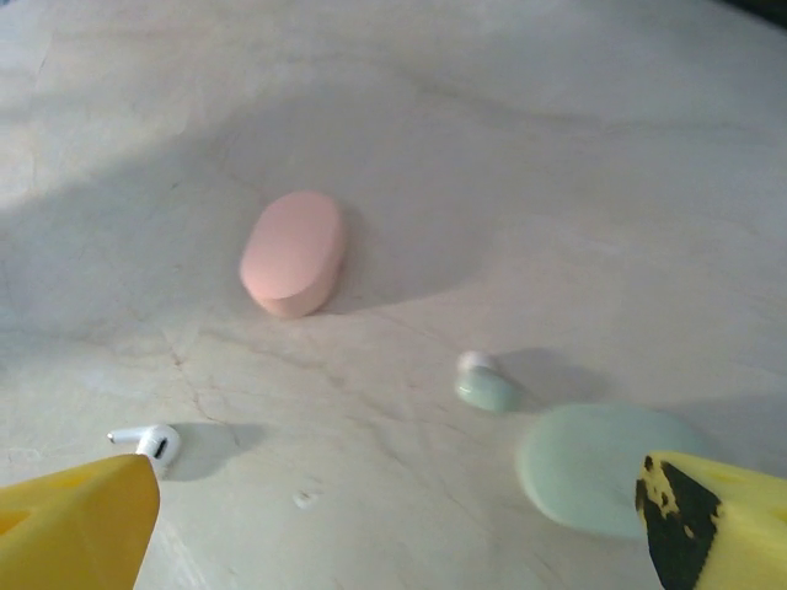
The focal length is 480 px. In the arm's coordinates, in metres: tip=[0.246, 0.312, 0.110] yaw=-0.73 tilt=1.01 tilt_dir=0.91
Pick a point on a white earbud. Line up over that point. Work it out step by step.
White earbud: at (160, 439)
Where the gripper would land: (426, 530)
Error right in the image ≈ -0.104 m
Error up in the image ≈ 0.034 m
Image right, in the arm's axes = (cos(yaw), sin(yaw)) = (cos(-0.73), sin(-0.73)) = (0.745, -0.667)
Image up, in the arm's axes = (-sin(yaw), cos(yaw)) = (0.667, 0.745)
Move = error right × image right + error up × image up = -0.104 × (0.745, -0.667) + 0.034 × (0.667, 0.745) = (-0.055, 0.095) m
New position = tip + move = (0.246, 0.312) + (-0.055, 0.095) = (0.191, 0.407) m
Length of the move = √((-0.055)² + 0.095²) = 0.110 m
Already lined up (within 0.02 m)? 0.110 ≥ 0.02, so no
